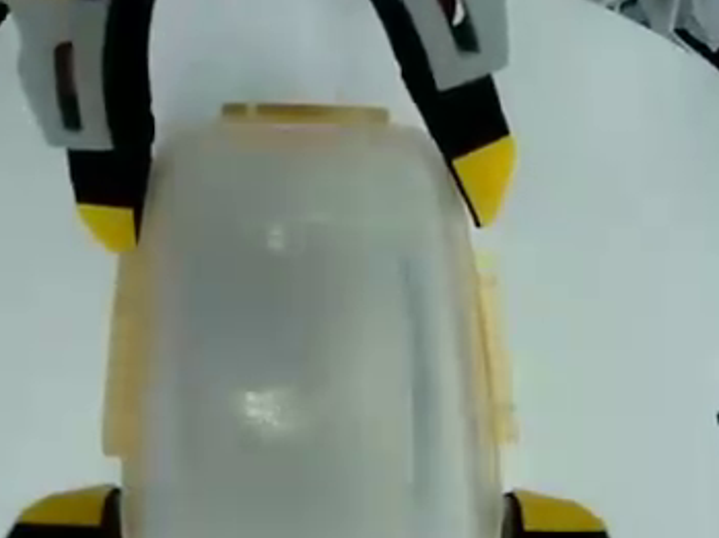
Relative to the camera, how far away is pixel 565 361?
0.21 m

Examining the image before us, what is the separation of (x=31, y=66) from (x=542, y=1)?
50.6 cm

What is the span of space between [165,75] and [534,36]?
0.33 m

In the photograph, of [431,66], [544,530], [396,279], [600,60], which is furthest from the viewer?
[600,60]

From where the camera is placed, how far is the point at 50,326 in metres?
0.17

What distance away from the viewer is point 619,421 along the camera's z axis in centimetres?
20.4

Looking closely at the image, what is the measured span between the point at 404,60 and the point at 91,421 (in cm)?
18.6

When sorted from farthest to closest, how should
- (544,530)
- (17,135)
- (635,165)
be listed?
(635,165) → (17,135) → (544,530)

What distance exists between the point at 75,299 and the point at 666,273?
37.1 cm

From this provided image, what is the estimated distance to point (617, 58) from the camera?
378mm

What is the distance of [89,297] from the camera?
179 millimetres

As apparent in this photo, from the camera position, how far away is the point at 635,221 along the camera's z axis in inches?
10.61

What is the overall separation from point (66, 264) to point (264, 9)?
0.802 ft

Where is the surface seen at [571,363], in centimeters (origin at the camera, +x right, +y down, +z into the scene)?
(11.7, 5.0, 21.3)

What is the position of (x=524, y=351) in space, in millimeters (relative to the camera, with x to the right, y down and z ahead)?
(86, 42, 210)

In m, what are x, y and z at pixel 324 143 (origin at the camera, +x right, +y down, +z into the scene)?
(-0.014, -0.052, 0.175)

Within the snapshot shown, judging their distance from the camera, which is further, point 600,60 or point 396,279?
point 600,60

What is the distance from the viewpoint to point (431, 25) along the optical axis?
91mm

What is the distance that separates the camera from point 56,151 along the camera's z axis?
0.21 metres

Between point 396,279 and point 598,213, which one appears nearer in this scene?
point 396,279

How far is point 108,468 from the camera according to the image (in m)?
0.15

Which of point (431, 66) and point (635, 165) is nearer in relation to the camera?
point (431, 66)

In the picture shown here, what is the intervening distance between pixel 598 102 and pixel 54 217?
41.9cm
